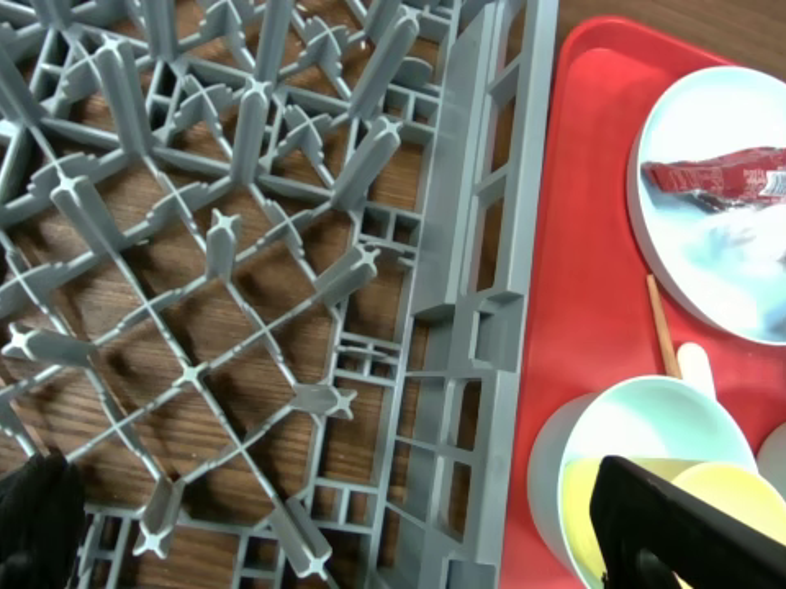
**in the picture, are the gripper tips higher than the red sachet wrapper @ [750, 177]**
No.

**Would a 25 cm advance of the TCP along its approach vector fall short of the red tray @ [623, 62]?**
Yes

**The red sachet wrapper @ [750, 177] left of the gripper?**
No

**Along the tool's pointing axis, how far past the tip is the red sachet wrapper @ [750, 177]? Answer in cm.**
Close to 26.9 cm.

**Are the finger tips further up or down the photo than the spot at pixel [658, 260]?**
In the photo, the finger tips appear further down.

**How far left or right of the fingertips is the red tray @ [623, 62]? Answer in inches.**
Should be 7.5 in to the right.

